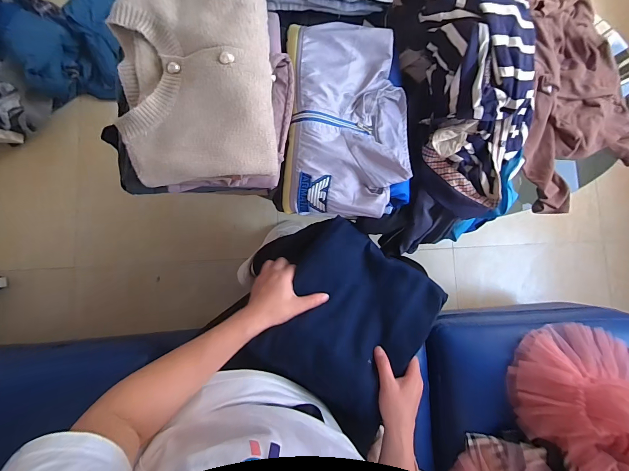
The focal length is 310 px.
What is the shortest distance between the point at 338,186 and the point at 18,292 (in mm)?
995

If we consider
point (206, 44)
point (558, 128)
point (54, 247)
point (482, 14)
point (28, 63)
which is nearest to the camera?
point (206, 44)

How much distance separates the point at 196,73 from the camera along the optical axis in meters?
0.376

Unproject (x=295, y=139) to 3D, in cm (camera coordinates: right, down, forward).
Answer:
(-2.9, -14.9, 47.5)

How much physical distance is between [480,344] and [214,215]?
0.847 meters

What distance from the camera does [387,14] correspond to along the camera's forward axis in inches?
20.64

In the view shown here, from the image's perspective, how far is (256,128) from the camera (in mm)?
396

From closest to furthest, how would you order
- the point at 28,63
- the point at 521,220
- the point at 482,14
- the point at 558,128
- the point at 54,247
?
the point at 482,14 → the point at 558,128 → the point at 28,63 → the point at 54,247 → the point at 521,220

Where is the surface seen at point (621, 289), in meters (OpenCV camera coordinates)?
(1.155, 0.202, 1.153)

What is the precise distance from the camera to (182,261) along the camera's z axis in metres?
1.030

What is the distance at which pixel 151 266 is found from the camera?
1007 millimetres

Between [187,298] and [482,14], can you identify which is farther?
[187,298]

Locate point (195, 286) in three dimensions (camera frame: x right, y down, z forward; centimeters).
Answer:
(-38.6, 16.4, 103.7)

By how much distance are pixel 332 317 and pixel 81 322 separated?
32.72 inches

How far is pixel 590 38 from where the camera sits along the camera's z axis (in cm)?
65.2

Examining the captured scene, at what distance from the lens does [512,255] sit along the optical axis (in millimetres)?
1087

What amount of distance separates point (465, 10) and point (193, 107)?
0.424m

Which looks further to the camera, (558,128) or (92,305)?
(92,305)

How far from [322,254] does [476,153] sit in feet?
1.087

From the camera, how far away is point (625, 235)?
1.155m

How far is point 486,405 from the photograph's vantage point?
0.613 meters

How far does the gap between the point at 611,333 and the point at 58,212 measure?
145.8 cm

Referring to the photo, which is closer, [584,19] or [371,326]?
[371,326]
